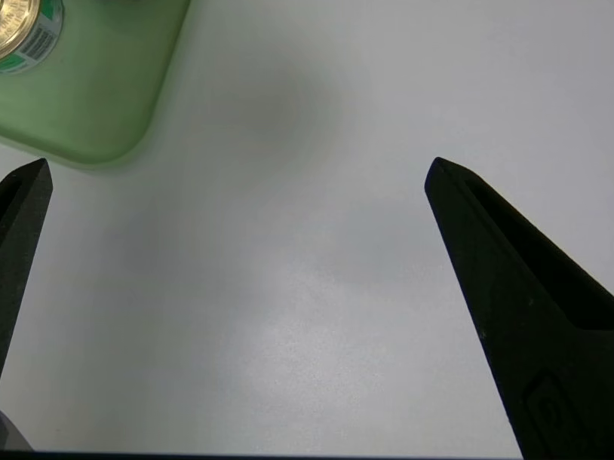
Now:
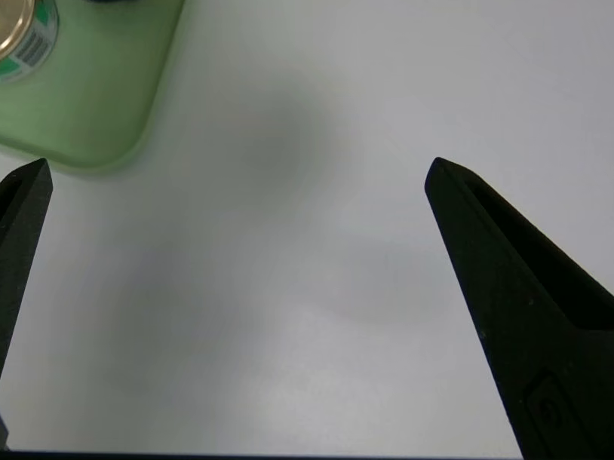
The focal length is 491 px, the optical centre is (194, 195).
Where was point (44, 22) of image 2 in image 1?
[50, 16]
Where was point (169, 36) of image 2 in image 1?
[175, 31]
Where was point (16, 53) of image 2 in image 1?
[21, 49]
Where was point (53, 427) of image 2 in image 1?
[57, 409]
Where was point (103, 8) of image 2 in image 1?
[109, 2]
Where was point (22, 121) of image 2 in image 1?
[27, 113]
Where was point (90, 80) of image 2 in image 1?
[95, 74]
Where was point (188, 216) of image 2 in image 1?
[190, 211]
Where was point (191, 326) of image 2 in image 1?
[190, 317]
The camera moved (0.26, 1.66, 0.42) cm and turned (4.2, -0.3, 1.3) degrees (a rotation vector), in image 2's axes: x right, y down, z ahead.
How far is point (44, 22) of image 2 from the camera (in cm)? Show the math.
Match in image 1: (50, 16)
Lens distortion: small
With the camera's turn undone = (50, 16) rotated by (-4.2, 0.3, -1.3) degrees = (53, 59)
Parallax in y = 59 - 22 = 37 px
Pixels from centre = 59 - 195 = -136 px
Depth = (focal length × move down - pixels from centre × move ahead) / parallax = (491 × 1.66 - (-136) × 0.42) / 37 = (815.06 - (-57.12)) / 37 = 872.18 / 37 = 23.6 cm
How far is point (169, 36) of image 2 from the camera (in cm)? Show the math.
Match in image 1: (175, 31)
Lens distortion: small
With the camera's turn undone = (175, 31) rotated by (-4.2, 0.3, -1.3) degrees = (175, 71)
Parallax in y = 71 - 36 = 35 px
Pixels from centre = 71 - 195 = -124 px
Depth = (focal length × move down - pixels from centre × move ahead) / parallax = (491 × 1.66 - (-124) × 0.42) / 35 = (815.06 - (-52.08)) / 35 = 867.14 / 35 = 24.8 cm
